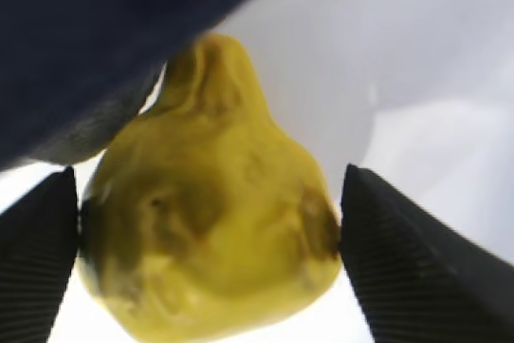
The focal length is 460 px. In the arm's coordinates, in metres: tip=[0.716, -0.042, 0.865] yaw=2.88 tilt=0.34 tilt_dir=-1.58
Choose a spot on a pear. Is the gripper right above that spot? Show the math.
Pear: at (211, 254)
Going straight down, the gripper lands at: (208, 201)
Offset right in the picture ≈ 0.002 m
Offset up in the picture ≈ -0.008 m
Picture right, in the arm's axes = (cos(yaw), sin(yaw)) = (cos(2.88), sin(2.88)) = (-0.966, 0.259)
Picture up, in the arm's axes = (-sin(yaw), cos(yaw)) = (-0.259, -0.966)
Move = offset right × picture right + offset up × picture up = 0.002 × (-0.966, 0.259) + (-0.008) × (-0.259, -0.966) = (0.000, 0.008) m
Target = tip + move = (0.716, -0.042) + (0.000, 0.008) = (0.716, -0.034) m
Length of the move = √(0.000² + 0.008²) = 0.008 m
Lined up (within 0.02 m)? 0.008 < 0.02, so yes
